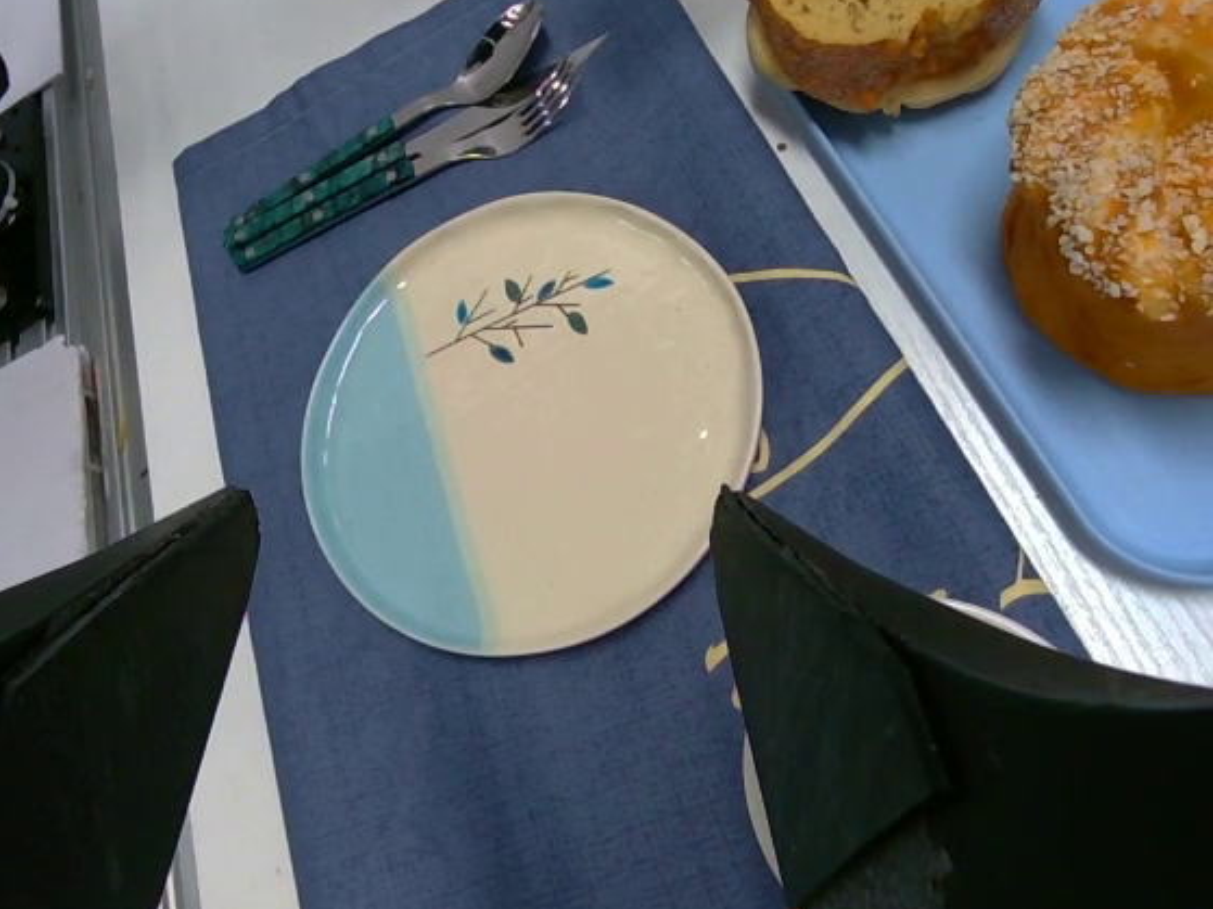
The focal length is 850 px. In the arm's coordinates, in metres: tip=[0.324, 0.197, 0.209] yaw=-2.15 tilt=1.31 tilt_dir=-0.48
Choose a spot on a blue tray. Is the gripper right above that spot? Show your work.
Blue tray: pixel (1118, 458)
Going straight down, the gripper lands at: (682, 654)
Gap right in the image ~ 0.150 m
Gap up in the image ~ 0.055 m
Image right, in the arm's axes = (cos(yaw), sin(yaw)) = (cos(-2.15), sin(-2.15)) = (-0.547, -0.837)
Image up, in the arm's axes = (-sin(yaw), cos(yaw)) = (0.837, -0.547)
Move = gap right * image right + gap up * image up = 0.150 * (-0.547, -0.837) + 0.055 * (0.837, -0.547) = (-0.036, -0.156) m
Goal = tip + move = (0.324, 0.197) + (-0.036, -0.156) = (0.288, 0.041) m
Length of the move = sqrt((-0.036)**2 + (-0.156)**2) = 0.160 m
Lined up (within 0.02 m)? 0.160 >= 0.02, so no
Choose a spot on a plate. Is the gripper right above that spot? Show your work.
Plate: pixel (534, 404)
Going straight down, the gripper lands at: (682, 654)
Gap right in the image ~ -0.055 m
Gap up in the image ~ 0.106 m
Image right, in the arm's axes = (cos(yaw), sin(yaw)) = (cos(-2.15), sin(-2.15)) = (-0.547, -0.837)
Image up, in the arm's axes = (-sin(yaw), cos(yaw)) = (0.837, -0.547)
Move = gap right * image right + gap up * image up = -0.055 * (-0.547, -0.837) + 0.106 * (0.837, -0.547) = (0.119, -0.012) m
Goal = tip + move = (0.324, 0.197) + (0.119, -0.012) = (0.443, 0.185) m
Length of the move = sqrt(0.119**2 + (-0.012)**2) = 0.120 m
Lined up (within 0.02 m)? 0.120 >= 0.02, so no
